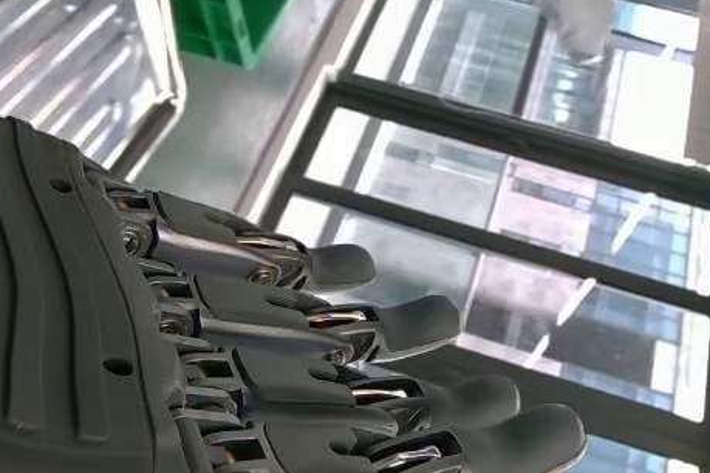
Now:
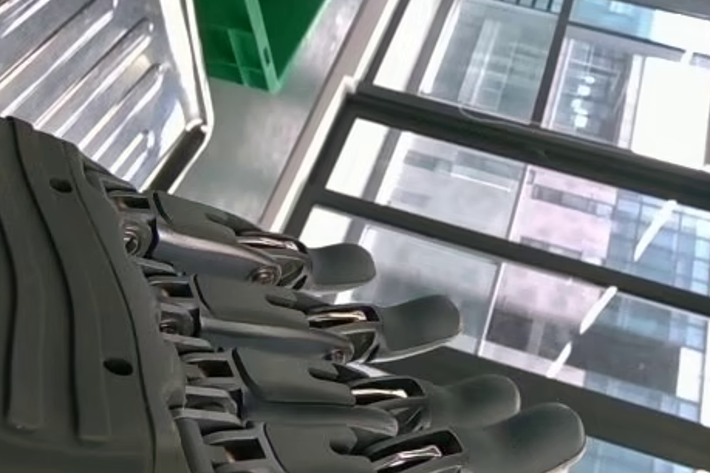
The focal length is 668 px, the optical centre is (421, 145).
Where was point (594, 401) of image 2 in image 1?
[571, 391]
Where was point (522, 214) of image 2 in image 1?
[501, 206]
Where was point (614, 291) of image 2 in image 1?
[593, 283]
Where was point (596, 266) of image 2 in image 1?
[575, 258]
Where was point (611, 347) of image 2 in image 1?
[588, 338]
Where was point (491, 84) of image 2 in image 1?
[473, 77]
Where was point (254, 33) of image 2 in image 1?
[227, 4]
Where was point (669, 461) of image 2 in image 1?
[643, 451]
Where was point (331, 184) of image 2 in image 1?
[311, 173]
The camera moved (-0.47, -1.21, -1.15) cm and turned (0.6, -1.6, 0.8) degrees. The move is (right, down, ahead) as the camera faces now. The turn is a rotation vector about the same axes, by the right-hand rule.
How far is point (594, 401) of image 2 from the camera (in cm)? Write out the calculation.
Same point in image 1: (571, 391)
Lens distortion: small
Corrected for the turn = (571, 391) rotated by (-0.6, 1.6, -0.8) degrees = (595, 398)
Disparity in y = 398 - 401 = -3 px, too small to triangulate
Estimated depth: about 257.8 cm
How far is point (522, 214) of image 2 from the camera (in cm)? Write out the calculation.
Same point in image 1: (501, 206)
Lens distortion: small
Corrected for the turn = (501, 206) rotated by (-0.6, 1.6, -0.8) degrees = (521, 212)
Disparity in y = 212 - 214 = -2 px, too small to triangulate
Estimated depth: about 304.4 cm
